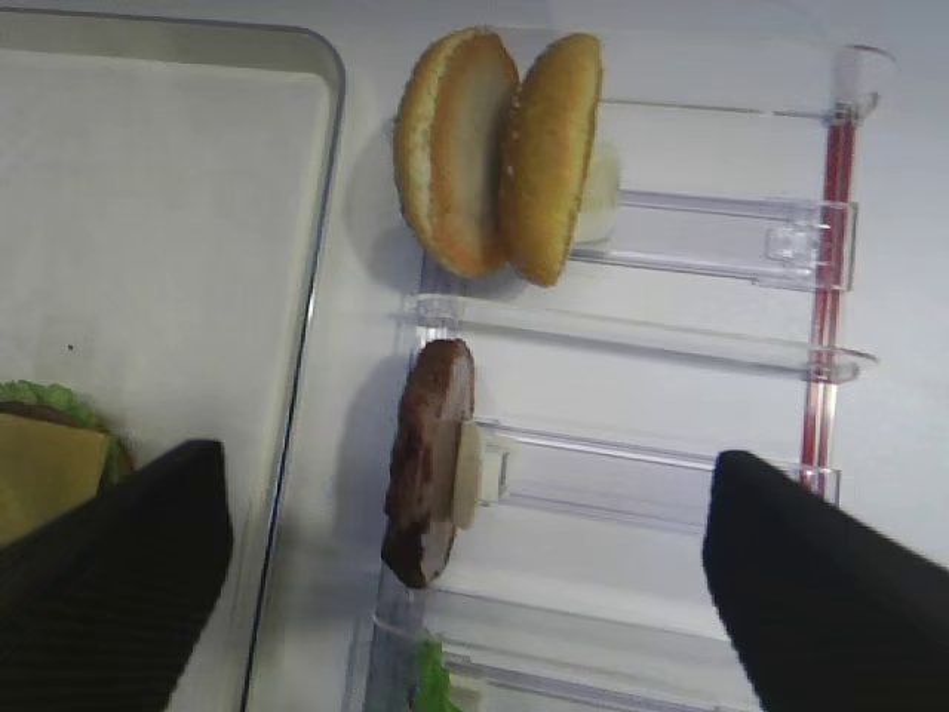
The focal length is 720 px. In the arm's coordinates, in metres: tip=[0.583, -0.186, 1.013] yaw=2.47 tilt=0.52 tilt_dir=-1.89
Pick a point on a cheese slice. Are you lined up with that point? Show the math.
Cheese slice: at (51, 463)
Going straight down, the gripper lands at: (561, 437)
Offset right in the picture: about -0.205 m
Offset up in the picture: about -0.010 m
Picture right, in the arm's axes = (cos(yaw), sin(yaw)) = (cos(2.47), sin(2.47)) = (-0.783, 0.622)
Picture up, in the arm's axes = (-sin(yaw), cos(yaw)) = (-0.622, -0.783)
Move = offset right * picture right + offset up * picture up = -0.205 * (-0.783, 0.622) + (-0.010) * (-0.622, -0.783) = (0.167, -0.120) m
New position = tip + move = (0.583, -0.186) + (0.167, -0.120) = (0.750, -0.306) m
Distance to move = sqrt(0.167^2 + (-0.120)^2) = 0.206 m
Lined up (within 0.02 m)? 0.206 >= 0.02, so no
